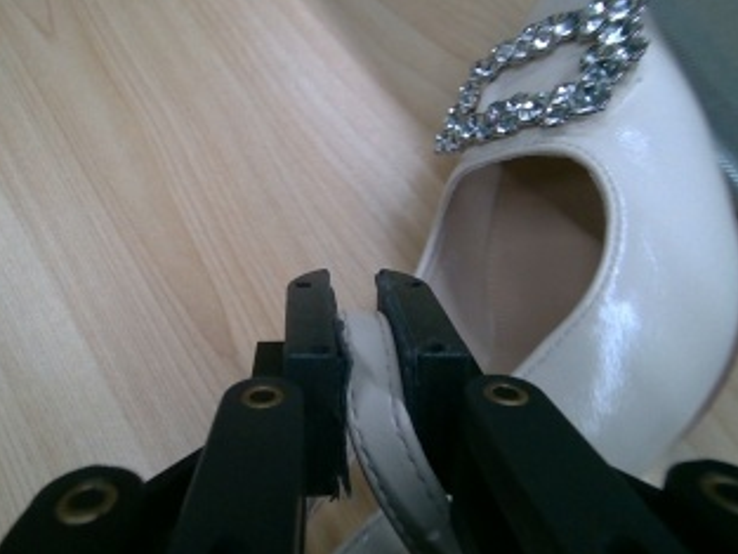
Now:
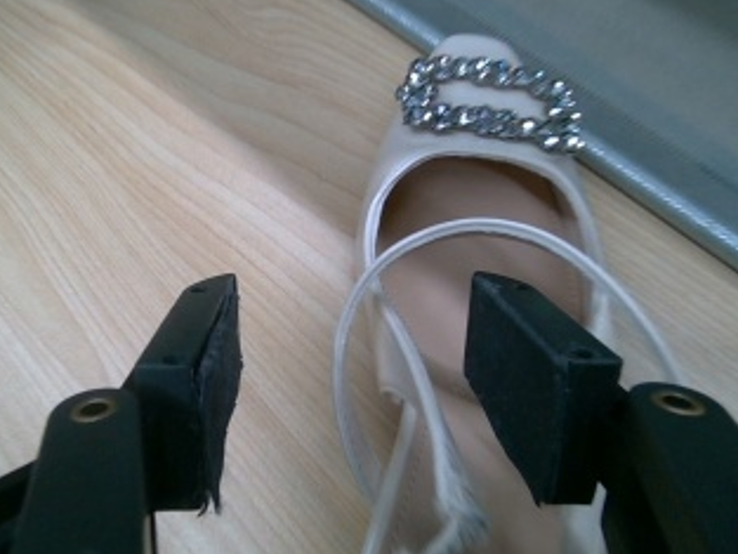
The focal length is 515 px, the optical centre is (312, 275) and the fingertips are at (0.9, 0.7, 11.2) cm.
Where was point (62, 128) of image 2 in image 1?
[210, 42]
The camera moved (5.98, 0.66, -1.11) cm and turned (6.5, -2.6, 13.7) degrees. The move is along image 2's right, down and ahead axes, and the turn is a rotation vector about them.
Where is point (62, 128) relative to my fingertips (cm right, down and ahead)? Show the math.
In image 1: (210, 42)
Lens distortion: small
With the camera's turn undone = (210, 42) rotated by (-6.5, 2.6, -13.7) degrees = (195, 137)
Disparity in x = 195 - 62 = 133 px
Pixels from centre = 195 - 312 = -117 px
Depth = (focal length × move right - pixels from centre × move ahead) / disparity = (515 × 5.98 - (-117) × (-1.11)) / 133 = (3079.7 - 129.87) / 133 = 2949.83 / 133 = 22.2 cm
Right of the camera = (x - centre x) × depth / focal length = (62 - 312) × 22.2 / 515 = -10.8 cm
Down from the camera = (y - centre y) × depth / focal length = (128 - 275) × 22.2 / 515 = -6.3 cm
From the fingertips = (right, down, depth) - fingertips = (-10.8, -6.3, 22.2) - (0.9, 0.7, 11.2) = (-11.7, -7.0, 11.0) cm
If I closed now, would that point be between the fingertips? no
